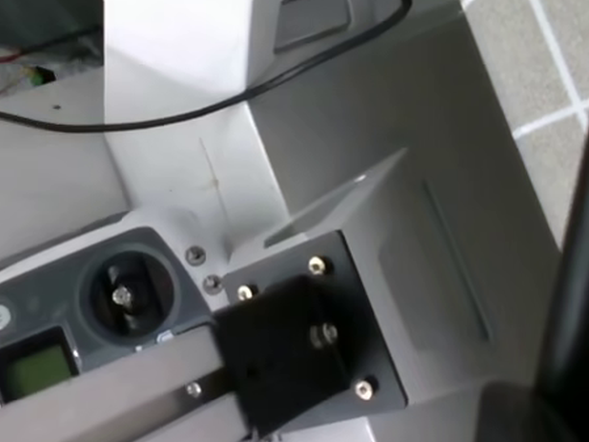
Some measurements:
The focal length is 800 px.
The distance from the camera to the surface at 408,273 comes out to 39.1 centimetres.
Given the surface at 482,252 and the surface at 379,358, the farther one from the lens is the surface at 482,252.
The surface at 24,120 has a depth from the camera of 48.1 centimetres.
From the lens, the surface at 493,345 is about 52.1 centimetres away.
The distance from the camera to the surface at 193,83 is 46.6 centimetres.
